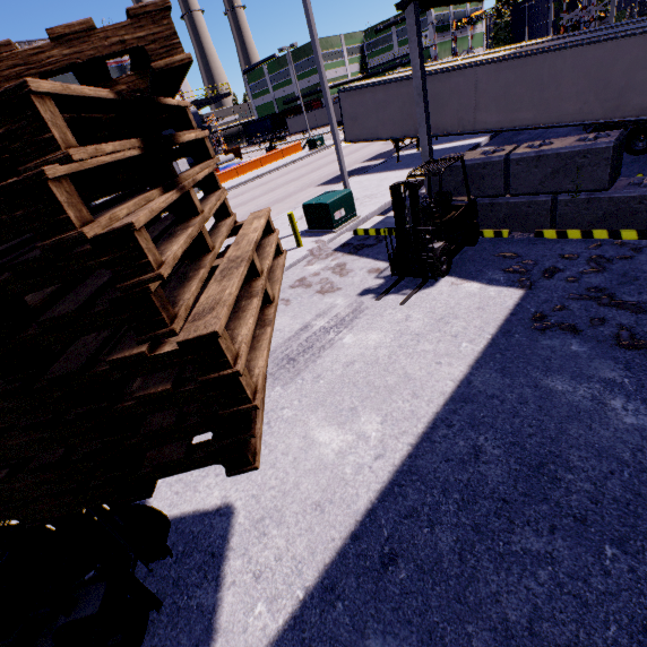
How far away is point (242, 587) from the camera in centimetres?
380

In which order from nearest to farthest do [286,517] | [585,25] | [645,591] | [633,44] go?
[645,591], [286,517], [633,44], [585,25]

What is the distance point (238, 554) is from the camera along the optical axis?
4.11 meters

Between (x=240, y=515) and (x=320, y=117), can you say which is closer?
(x=240, y=515)

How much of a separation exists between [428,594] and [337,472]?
1.64 m

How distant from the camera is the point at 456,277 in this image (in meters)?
8.17

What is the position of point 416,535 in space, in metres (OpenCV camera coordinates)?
(0.97, 2.22, 3.83)

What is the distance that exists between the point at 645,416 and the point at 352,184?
1671 centimetres

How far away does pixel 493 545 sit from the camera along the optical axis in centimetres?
359

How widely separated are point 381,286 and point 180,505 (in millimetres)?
6102

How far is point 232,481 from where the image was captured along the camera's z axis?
16.4ft

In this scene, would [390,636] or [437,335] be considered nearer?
[390,636]

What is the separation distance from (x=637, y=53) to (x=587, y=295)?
1226 cm

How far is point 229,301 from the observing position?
1.53 metres

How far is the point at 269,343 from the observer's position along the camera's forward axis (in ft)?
6.36

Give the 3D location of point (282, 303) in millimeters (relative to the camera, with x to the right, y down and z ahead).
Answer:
(-1089, -514, 9345)

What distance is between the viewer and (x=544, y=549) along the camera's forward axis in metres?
3.47

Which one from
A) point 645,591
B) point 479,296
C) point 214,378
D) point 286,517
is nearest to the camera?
point 214,378

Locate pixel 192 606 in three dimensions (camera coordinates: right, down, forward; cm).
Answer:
(-138, 297, 375)

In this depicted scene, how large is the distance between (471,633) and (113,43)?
4560mm

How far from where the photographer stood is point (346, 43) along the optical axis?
77.5m

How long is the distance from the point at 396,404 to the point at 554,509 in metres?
2.21

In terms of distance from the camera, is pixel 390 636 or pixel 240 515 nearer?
pixel 390 636
